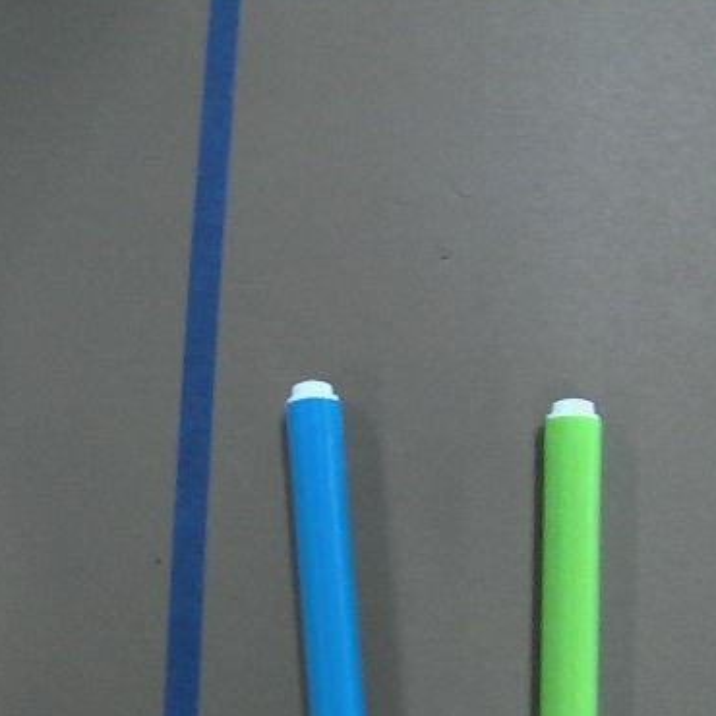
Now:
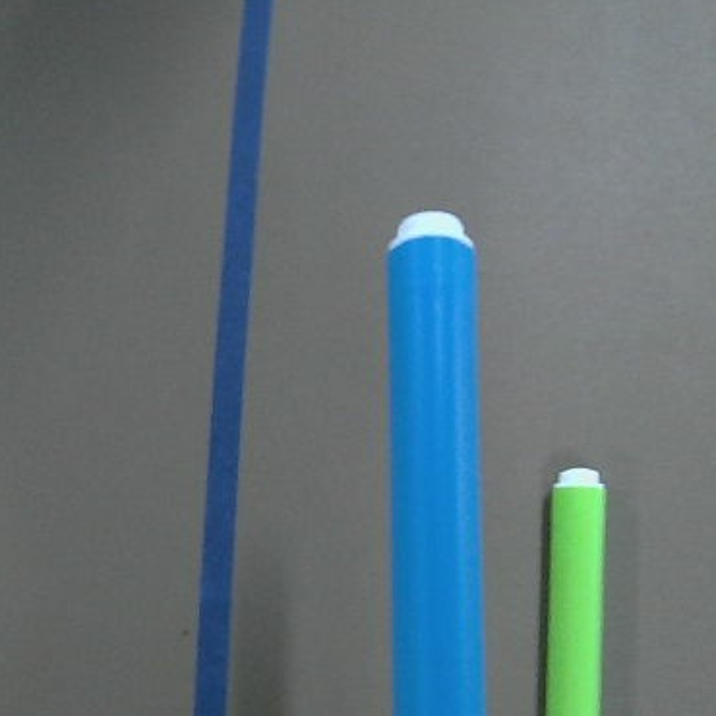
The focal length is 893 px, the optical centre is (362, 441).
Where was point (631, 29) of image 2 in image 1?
out of view
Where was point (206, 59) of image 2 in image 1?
out of view
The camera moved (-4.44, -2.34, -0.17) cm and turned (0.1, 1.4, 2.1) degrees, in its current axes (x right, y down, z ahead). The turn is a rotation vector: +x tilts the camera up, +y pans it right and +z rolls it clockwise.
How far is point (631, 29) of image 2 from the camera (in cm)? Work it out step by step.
In image 1: out of view, so can't triangulate
Depth by eye ~ 30.6 cm
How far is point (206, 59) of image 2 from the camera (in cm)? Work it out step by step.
In image 1: out of view, so can't triangulate
Depth by eye ~ 31.1 cm
